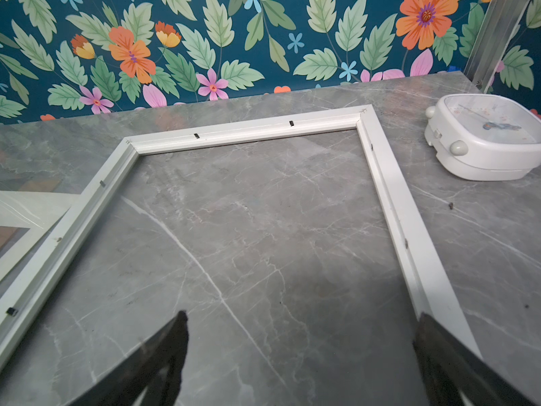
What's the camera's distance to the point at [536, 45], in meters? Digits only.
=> 0.250
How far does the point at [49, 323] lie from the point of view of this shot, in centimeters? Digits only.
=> 22.0
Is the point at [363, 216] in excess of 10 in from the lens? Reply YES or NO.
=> NO
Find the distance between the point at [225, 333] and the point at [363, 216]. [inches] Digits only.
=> 5.9
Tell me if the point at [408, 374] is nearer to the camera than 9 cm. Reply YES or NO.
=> NO
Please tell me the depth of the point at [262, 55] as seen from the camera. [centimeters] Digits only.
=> 38.9
